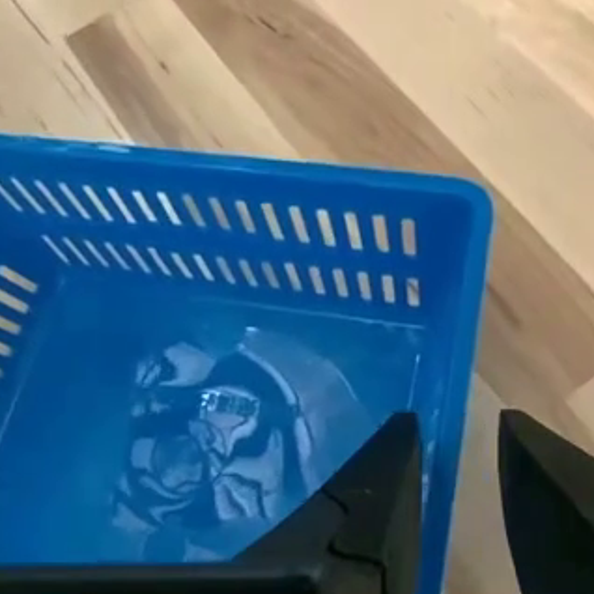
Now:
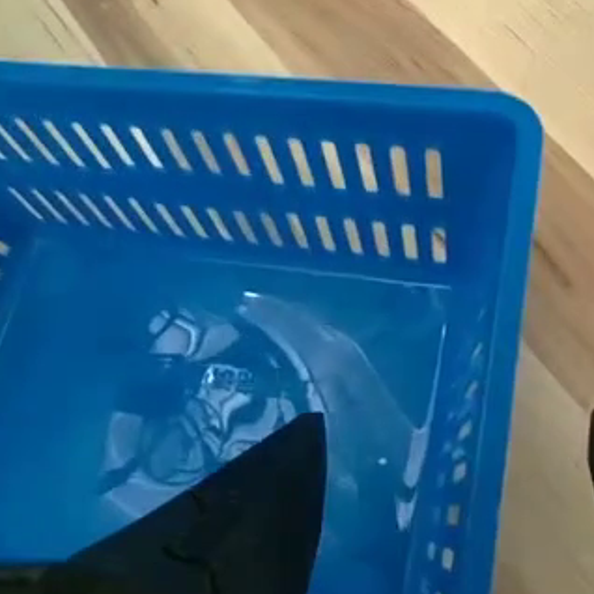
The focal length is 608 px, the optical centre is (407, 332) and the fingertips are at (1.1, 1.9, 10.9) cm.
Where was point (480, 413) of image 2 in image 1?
[439, 435]
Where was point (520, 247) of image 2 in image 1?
[474, 299]
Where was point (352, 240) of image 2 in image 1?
[339, 285]
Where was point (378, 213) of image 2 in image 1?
[362, 266]
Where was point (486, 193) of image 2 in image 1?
[450, 255]
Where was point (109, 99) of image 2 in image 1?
[140, 171]
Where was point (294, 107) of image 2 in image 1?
[294, 183]
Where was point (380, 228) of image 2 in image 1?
[363, 277]
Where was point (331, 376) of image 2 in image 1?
[318, 402]
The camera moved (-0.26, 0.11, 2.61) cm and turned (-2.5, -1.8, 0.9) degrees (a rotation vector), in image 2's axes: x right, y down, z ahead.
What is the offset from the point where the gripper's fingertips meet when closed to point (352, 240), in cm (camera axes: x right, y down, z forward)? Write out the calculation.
Match in image 1: (339, 285)
Lens distortion: small, but the parallax is too slight for a reliable depth
Estimated depth ≈ 15.1 cm
Right of the camera = (x - centre x) · depth / focal length = (352 - 407) · 15.1 / 608 = -1.4 cm
Down from the camera = (y - centre y) · depth / focal length = (240 - 332) · 15.1 / 608 = -2.3 cm
Offset = (right, down, depth) - fingertips = (-1.4, -2.3, 15.1) - (1.1, 1.9, 10.9) = (-2.5, -4.2, 4.2) cm
Between the fingers? no
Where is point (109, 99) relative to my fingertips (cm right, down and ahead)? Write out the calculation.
Match in image 1: (140, 171)
Lens distortion: small
With the camera's turn undone = (140, 171) rotated by (2.5, 1.8, -0.9) degrees = (157, 149)
Shift in y = 149 - 99 = 50 px
Pixels from centre = 149 - 332 = -183 px
Depth = (focal length · move down - pixels from centre · move ahead) / shift = (608 · 0.11 - (-183) · 2.61) / 50 = (66.88 - (-477.63)) / 50 = 544.51 / 50 = 10.9 cm
Right of the camera = (x - centre x) · depth / focal length = (109 - 407) · 10.9 / 608 = -5.3 cm
Down from the camera = (y - centre y) · depth / focal length = (99 - 332) · 10.9 / 608 = -4.2 cm
Offset = (right, down, depth) - fingertips = (-5.3, -4.2, 10.9) - (1.1, 1.9, 10.9) = (-6.4, -6.1, 0.0) cm
Between the fingers? no
